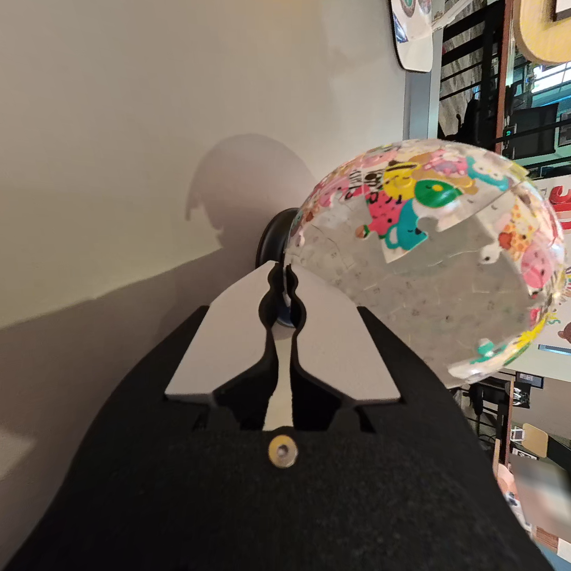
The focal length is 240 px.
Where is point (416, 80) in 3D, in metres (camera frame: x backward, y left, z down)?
(-0.348, -0.191, -0.298)

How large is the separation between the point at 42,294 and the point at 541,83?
5958mm

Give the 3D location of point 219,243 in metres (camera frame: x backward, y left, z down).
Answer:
(-0.134, 0.037, -0.024)

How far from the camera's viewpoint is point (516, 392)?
3.43 metres

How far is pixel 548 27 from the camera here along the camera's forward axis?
21.2cm

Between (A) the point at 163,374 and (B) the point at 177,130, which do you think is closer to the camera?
(A) the point at 163,374

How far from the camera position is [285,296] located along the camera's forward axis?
0.14 m

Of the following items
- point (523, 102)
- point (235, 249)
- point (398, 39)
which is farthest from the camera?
point (523, 102)

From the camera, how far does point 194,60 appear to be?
0.386 ft

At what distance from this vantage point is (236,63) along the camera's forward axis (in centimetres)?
13.5

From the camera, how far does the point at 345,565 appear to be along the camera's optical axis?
0.119 feet

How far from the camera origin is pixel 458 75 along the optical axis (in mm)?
2748

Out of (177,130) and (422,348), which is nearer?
(422,348)

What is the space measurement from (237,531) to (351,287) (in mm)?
76

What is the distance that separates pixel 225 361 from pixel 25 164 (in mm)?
93

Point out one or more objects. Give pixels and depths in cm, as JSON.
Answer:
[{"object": "puzzle ball", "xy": [432, 262], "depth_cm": 7.7}]

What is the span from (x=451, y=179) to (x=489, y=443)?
538.8 centimetres

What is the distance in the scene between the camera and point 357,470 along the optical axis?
1.83 inches
